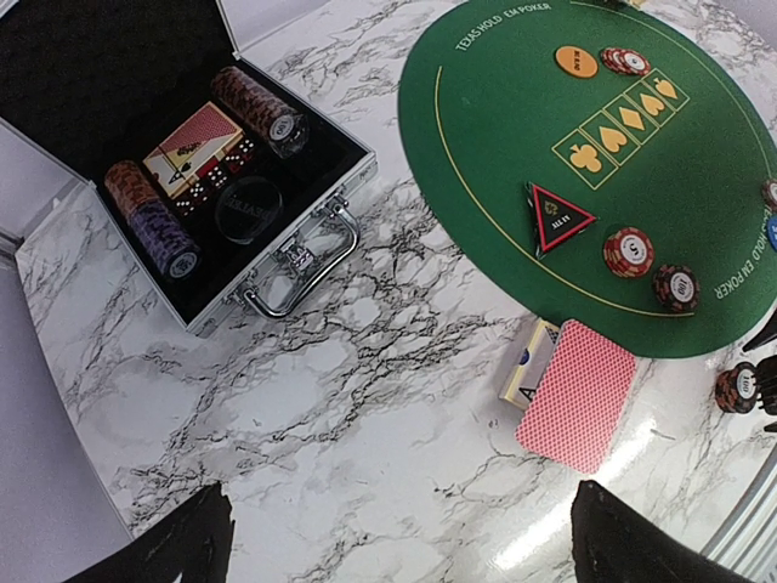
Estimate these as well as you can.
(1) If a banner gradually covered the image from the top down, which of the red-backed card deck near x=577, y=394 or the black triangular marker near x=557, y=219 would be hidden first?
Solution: the black triangular marker
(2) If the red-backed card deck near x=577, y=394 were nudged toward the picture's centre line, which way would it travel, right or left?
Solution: left
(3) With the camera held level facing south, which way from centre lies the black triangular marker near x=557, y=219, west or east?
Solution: west
